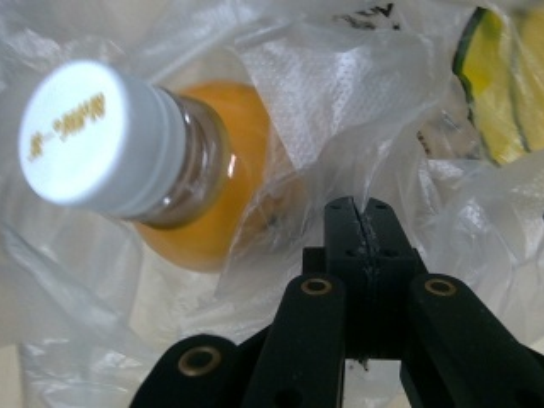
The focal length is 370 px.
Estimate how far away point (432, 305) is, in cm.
6.9
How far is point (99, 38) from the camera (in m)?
0.298
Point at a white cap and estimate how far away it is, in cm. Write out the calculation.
Position in the image: (101, 140)
Edge pixels: (74, 206), (130, 76)
Apparent size = √((130 − 74)² + (206 − 76)²) = 142 px
Physical size ≈ 2.7 cm
Distance = focal length × physical size ÷ apparent size = 370 × 2.7 ÷ 142 = 7.0 cm
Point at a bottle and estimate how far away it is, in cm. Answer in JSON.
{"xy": [143, 155], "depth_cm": 7.2}
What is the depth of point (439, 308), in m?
0.068
